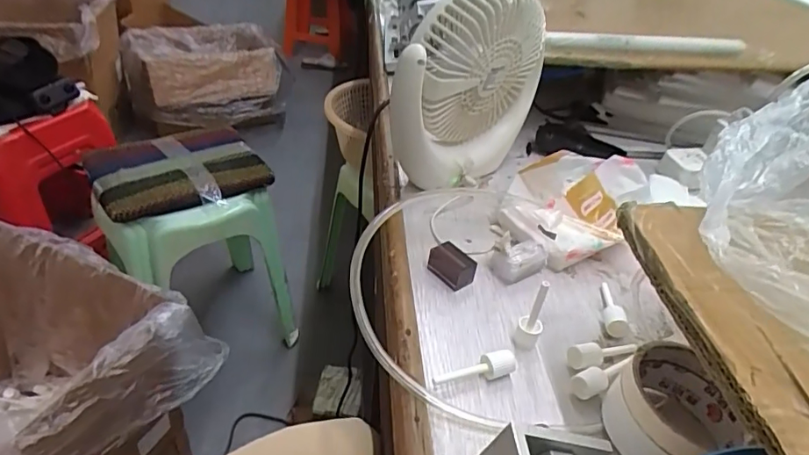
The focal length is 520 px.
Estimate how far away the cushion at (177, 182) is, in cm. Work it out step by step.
Edges: (97, 196), (264, 161)
Actual size ≈ 34.6 cm
Size in pixels = √((264 - 97)² + (196 - 161)²) = 171 px
Distance = focal length · actual size / size in pixels = 520 · 34.6 / 171 = 105.2 cm
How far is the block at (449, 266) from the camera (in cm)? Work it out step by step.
Edges: (431, 248), (471, 282)
Actual size ≈ 4.9 cm
Size in pixels = √((471 - 431)² + (282 - 248)²) = 52 px
Distance = focal length · actual size / size in pixels = 520 · 4.9 / 52 = 49.0 cm
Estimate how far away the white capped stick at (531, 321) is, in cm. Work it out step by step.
Edges: (550, 284), (518, 348)
Actual size ≈ 5.5 cm
Size in pixels = √((550 - 518)² + (348 - 284)²) = 72 px
Distance = focal length · actual size / size in pixels = 520 · 5.5 / 72 = 39.7 cm
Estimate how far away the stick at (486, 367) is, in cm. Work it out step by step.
Edges: (434, 384), (515, 357)
Actual size ≈ 6.3 cm
Size in pixels = √((515 - 434)² + (384 - 357)²) = 85 px
Distance = focal length · actual size / size in pixels = 520 · 6.3 / 85 = 38.5 cm
